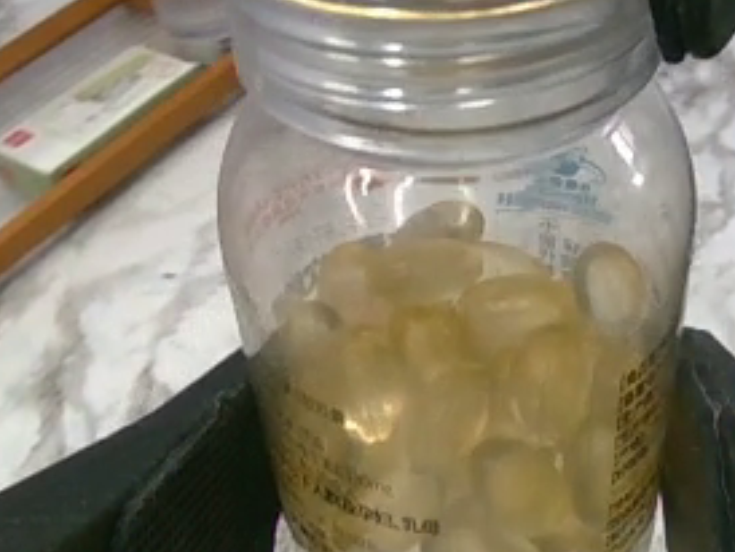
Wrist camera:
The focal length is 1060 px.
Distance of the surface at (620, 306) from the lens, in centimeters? Roughly 9.8 centimeters.
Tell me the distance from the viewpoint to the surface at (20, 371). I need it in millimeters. The surface at (20, 371) sits about 531 millimeters away.
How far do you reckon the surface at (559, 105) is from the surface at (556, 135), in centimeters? 0.3 centimeters or so.
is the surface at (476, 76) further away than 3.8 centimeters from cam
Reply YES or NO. YES
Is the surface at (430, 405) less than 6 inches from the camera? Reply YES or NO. YES
